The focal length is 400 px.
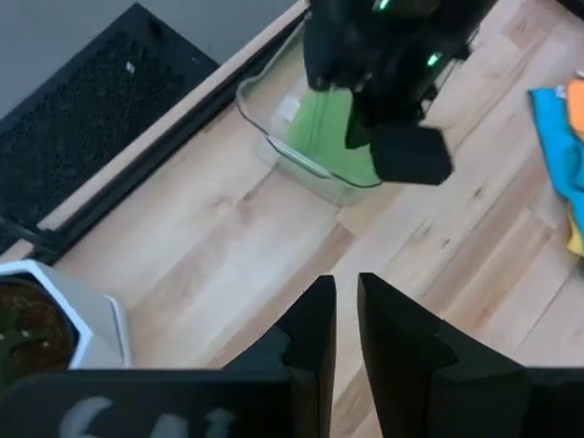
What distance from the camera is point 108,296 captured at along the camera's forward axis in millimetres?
404

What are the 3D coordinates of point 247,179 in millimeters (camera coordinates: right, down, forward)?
(-52, -47, 469)

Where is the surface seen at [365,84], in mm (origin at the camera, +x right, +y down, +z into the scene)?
(54, -98, 285)

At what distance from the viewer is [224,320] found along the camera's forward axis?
428 millimetres

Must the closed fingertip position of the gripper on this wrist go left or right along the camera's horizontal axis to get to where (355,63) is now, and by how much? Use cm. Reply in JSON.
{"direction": "right", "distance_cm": 2.9}

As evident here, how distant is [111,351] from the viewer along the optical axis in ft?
1.151

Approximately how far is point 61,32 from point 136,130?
1.039 meters

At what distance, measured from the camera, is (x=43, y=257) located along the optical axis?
42.3cm

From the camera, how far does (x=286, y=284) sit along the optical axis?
0.441 meters

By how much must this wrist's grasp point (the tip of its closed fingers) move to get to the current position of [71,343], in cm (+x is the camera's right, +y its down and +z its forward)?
(-18.5, 7.6, 19.9)

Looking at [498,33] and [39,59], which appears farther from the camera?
[39,59]

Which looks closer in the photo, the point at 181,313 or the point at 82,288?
the point at 82,288

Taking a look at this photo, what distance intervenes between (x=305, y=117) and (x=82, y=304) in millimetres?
319

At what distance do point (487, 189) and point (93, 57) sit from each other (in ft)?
2.528

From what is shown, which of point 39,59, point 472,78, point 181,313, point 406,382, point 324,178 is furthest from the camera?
point 39,59

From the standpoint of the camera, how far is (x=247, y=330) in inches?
16.78

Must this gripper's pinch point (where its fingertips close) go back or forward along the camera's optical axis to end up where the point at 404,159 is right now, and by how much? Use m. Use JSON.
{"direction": "forward", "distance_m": 0.171}

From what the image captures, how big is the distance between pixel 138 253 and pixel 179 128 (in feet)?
0.499

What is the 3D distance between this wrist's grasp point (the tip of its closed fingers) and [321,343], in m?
0.044

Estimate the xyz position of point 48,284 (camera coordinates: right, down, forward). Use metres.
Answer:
(-0.180, 0.048, 0.295)

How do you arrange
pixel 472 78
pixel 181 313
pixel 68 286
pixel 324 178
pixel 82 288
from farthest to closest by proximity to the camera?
pixel 472 78
pixel 324 178
pixel 181 313
pixel 82 288
pixel 68 286

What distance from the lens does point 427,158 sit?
0.284 meters

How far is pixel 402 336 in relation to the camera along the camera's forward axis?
0.223 feet

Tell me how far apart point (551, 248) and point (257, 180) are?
1.213ft

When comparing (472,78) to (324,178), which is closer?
(324,178)

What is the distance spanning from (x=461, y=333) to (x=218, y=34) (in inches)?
63.61

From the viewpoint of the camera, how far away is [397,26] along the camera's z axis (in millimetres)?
248
